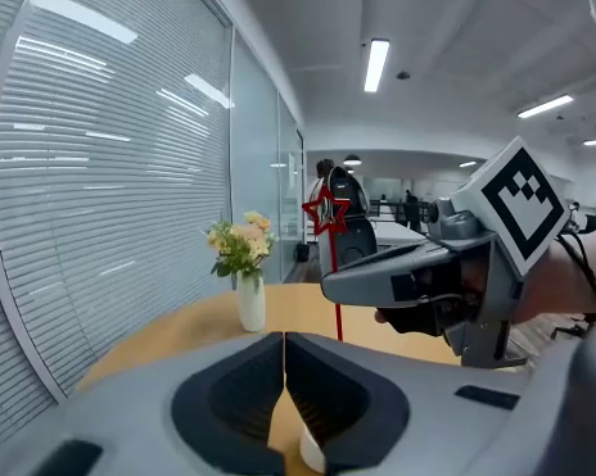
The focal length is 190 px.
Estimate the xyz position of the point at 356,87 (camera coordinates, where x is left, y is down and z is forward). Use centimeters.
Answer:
(-116.0, -284.8, 310.9)

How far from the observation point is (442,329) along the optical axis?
0.448ft

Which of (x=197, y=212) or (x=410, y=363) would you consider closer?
(x=410, y=363)

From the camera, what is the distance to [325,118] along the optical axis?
3.530 meters

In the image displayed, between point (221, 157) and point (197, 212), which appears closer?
point (197, 212)

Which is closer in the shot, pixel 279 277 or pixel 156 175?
pixel 156 175

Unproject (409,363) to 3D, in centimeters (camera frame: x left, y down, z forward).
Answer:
(-4.7, 5.1, 6.7)

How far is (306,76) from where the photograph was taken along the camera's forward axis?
2.867m

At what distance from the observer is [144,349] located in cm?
38.3

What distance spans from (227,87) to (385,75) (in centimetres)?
345.7

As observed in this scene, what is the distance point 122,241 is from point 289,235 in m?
2.212

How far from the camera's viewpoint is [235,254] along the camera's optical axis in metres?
0.396

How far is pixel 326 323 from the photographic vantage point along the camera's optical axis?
536 millimetres

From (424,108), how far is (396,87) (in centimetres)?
67.2

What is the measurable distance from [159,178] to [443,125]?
4.615 m

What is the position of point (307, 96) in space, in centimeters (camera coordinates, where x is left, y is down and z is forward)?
(-23.9, -284.0, 340.8)

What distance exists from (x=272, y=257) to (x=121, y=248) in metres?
1.494

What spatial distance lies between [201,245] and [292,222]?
1.964 meters

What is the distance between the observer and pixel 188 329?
0.493 metres

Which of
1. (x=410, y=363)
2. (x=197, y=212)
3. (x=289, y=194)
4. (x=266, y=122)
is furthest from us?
(x=289, y=194)

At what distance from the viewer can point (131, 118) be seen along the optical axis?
446mm

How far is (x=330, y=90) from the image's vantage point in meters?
3.258

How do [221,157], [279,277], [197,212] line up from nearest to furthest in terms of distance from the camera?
[197,212] < [221,157] < [279,277]
